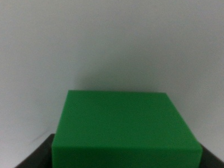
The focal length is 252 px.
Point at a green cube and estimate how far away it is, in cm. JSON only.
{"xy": [126, 132], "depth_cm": 9.1}
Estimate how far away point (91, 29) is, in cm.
12.0
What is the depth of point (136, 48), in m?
0.124
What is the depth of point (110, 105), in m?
0.112
